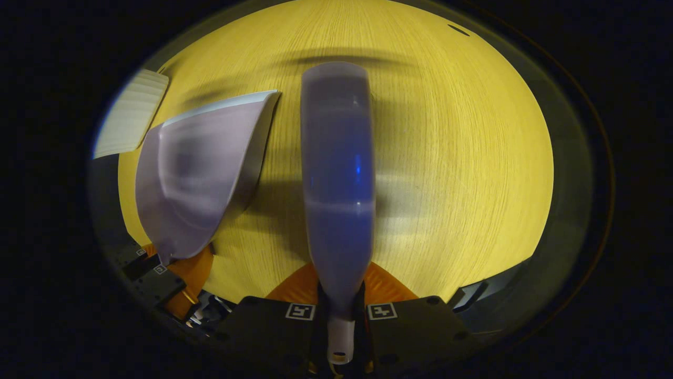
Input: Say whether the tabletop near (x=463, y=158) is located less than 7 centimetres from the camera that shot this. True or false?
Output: false
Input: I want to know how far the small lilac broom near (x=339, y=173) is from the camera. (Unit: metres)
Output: approximately 0.082 metres
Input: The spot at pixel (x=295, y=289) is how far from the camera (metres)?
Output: approximately 0.083 metres
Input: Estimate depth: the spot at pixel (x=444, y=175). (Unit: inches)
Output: approximately 5.4 inches
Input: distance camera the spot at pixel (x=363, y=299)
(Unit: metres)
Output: approximately 0.074 metres
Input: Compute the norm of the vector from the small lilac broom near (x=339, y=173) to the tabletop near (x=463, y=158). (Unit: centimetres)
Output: approximately 14.0 centimetres
